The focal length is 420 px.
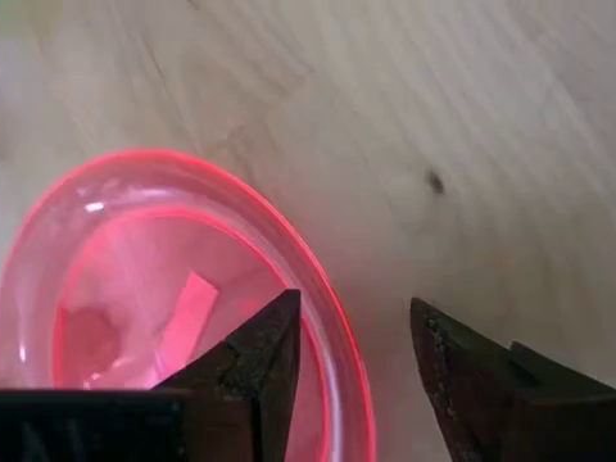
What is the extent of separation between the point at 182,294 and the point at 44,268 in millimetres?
66

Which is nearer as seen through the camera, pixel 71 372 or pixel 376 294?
pixel 376 294

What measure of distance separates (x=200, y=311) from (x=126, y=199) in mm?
46

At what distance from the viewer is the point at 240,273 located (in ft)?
0.406

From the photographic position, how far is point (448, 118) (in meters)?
0.094

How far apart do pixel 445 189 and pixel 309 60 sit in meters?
0.048

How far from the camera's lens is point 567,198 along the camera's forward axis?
0.085 meters

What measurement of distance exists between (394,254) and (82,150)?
4.45 inches

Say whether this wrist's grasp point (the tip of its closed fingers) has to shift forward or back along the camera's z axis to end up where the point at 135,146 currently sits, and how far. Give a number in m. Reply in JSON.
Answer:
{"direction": "forward", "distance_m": 0.025}

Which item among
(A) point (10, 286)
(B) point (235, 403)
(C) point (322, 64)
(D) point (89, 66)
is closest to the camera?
(B) point (235, 403)

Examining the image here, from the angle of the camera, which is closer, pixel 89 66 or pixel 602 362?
pixel 602 362

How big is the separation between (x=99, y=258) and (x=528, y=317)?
0.446ft

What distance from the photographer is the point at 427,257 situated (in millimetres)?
98

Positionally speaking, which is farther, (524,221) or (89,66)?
(89,66)

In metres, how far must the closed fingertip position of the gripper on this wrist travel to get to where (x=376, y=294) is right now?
0.008

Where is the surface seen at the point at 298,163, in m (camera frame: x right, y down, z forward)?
(-0.003, -0.018, 0.110)

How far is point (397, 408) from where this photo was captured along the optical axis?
0.104 metres

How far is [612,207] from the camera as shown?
82 mm

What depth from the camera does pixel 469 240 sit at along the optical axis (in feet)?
0.308

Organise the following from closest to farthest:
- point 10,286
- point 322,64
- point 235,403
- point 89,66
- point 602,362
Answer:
1. point 235,403
2. point 602,362
3. point 322,64
4. point 89,66
5. point 10,286

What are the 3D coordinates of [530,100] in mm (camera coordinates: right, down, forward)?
(47, -28, 87)

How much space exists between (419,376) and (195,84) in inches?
4.00

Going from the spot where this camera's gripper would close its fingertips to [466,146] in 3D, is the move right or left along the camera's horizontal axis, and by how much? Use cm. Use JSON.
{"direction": "right", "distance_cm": 2.4}

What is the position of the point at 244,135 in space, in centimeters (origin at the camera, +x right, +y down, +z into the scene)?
(-1.8, -2.7, 11.7)

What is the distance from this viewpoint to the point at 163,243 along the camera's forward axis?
0.135 metres

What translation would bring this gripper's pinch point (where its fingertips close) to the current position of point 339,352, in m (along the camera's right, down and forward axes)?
(-0.003, 0.013, 0.002)

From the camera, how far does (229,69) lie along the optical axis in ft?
0.384
